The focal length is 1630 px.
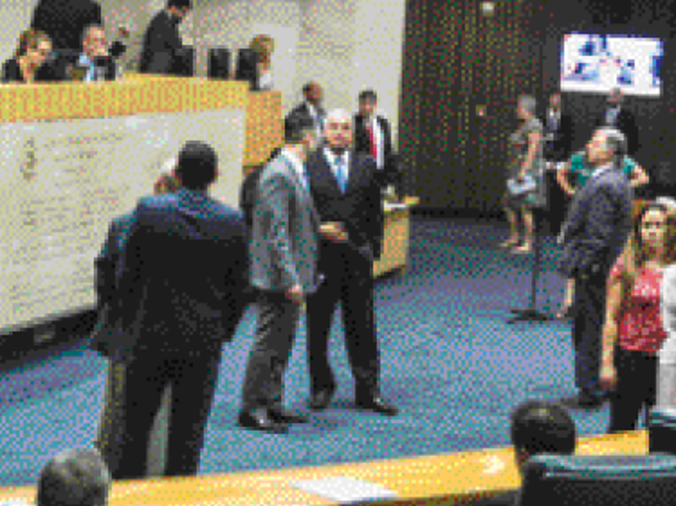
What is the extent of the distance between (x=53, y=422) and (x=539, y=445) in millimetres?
4385

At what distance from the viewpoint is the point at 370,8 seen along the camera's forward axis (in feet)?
53.9

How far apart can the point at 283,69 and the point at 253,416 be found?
27.1 feet

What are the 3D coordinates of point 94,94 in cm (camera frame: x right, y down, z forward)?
(-148, -97, 1008)

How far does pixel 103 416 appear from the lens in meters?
6.88

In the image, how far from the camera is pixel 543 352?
11.0 metres

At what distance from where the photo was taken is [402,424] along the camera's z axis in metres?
8.80

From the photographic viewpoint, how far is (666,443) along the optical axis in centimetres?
472

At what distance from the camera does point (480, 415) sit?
9.07 meters

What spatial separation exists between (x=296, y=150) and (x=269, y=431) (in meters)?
1.45

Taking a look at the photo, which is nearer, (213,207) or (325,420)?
(213,207)

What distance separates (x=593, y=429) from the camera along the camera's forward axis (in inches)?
348

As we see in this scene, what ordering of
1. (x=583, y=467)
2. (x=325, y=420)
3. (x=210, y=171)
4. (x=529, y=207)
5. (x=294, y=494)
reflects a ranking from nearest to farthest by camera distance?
(x=583, y=467)
(x=294, y=494)
(x=210, y=171)
(x=325, y=420)
(x=529, y=207)

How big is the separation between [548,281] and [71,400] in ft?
20.4

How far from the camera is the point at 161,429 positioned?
685 centimetres

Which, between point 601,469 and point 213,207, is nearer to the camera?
point 601,469

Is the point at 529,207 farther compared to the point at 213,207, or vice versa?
the point at 529,207

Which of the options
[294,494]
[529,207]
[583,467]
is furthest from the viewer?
[529,207]

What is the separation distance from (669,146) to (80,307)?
9906 mm

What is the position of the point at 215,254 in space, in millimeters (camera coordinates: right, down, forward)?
(-480, 6, 6480)

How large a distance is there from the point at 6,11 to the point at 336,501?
33.6 feet

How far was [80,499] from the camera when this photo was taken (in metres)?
3.83

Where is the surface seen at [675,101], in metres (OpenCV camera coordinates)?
(3.86, -1.73, 18.38)
